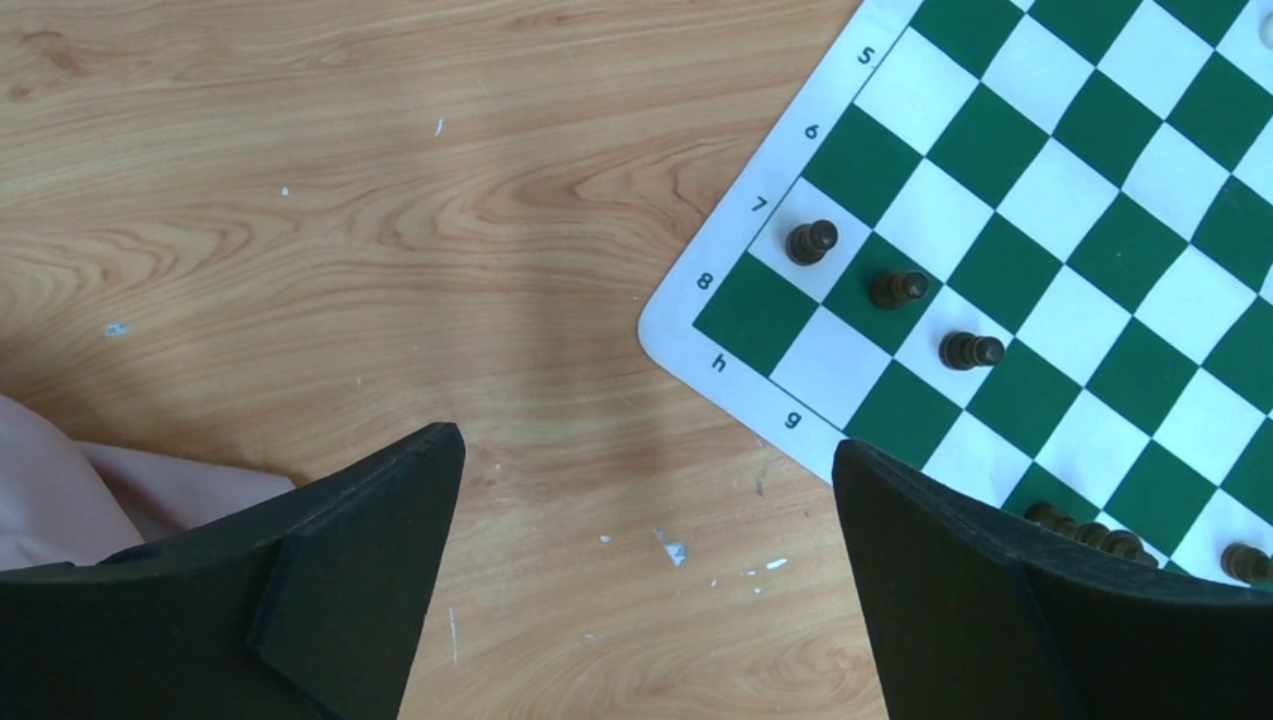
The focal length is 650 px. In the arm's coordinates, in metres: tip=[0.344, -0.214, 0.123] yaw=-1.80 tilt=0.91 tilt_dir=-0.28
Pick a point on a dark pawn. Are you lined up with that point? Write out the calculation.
Dark pawn: pixel (811, 240)
Going straight down, the gripper lands at: (630, 424)
Error right in the picture ~ 0.064 m
Error up in the picture ~ 0.068 m
Picture right, in the arm's axes = (cos(yaw), sin(yaw)) = (cos(-1.80), sin(-1.80)) = (-0.227, -0.974)
Picture up, in the arm's axes = (-sin(yaw), cos(yaw)) = (0.974, -0.227)
Move = error right * picture right + error up * picture up = 0.064 * (-0.227, -0.974) + 0.068 * (0.974, -0.227) = (0.052, -0.078) m
Target = tip + move = (0.344, -0.214) + (0.052, -0.078) = (0.396, -0.292) m
Distance to move = sqrt(0.052**2 + (-0.078)**2) = 0.094 m
Lined up (within 0.02 m)? 0.094 >= 0.02, so no
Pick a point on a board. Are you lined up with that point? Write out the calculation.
Board: pixel (1023, 141)
Going straight down, the gripper lands at: (630, 424)
Error right in the picture ~ 0.160 m
Error up in the picture ~ 0.117 m
Picture right, in the arm's axes = (cos(yaw), sin(yaw)) = (cos(-1.80), sin(-1.80)) = (-0.227, -0.974)
Picture up, in the arm's axes = (-sin(yaw), cos(yaw)) = (0.974, -0.227)
Move = error right * picture right + error up * picture up = 0.160 * (-0.227, -0.974) + 0.117 * (0.974, -0.227) = (0.078, -0.182) m
Target = tip + move = (0.344, -0.214) + (0.078, -0.182) = (0.422, -0.396) m
Distance to move = sqrt(0.078**2 + (-0.182)**2) = 0.198 m
Lined up (within 0.02 m)? 0.198 >= 0.02, so no
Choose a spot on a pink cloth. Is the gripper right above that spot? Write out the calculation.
Pink cloth: pixel (95, 498)
Going straight down, the gripper lands at: (630, 424)
Error right in the picture ~ -0.166 m
Error up in the picture ~ -0.023 m
Picture right, in the arm's axes = (cos(yaw), sin(yaw)) = (cos(-1.80), sin(-1.80)) = (-0.227, -0.974)
Picture up, in the arm's axes = (-sin(yaw), cos(yaw)) = (0.974, -0.227)
Move = error right * picture right + error up * picture up = -0.166 * (-0.227, -0.974) + (-0.023) * (0.974, -0.227) = (0.015, 0.167) m
Target = tip + move = (0.344, -0.214) + (0.015, 0.167) = (0.359, -0.047) m
Distance to move = sqrt(0.015**2 + 0.167**2) = 0.168 m
Lined up (within 0.02 m)? 0.168 >= 0.02, so no
